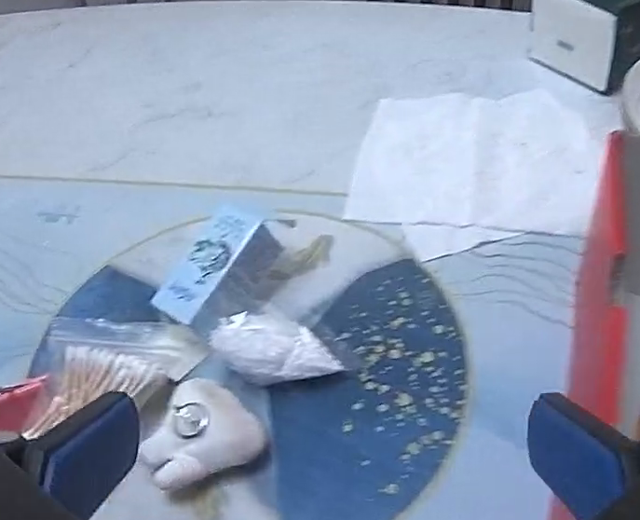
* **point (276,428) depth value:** 13.4 inches
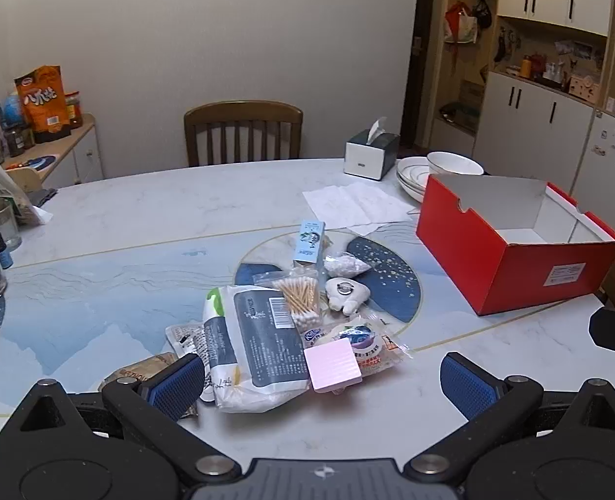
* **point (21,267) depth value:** 18.6 inches
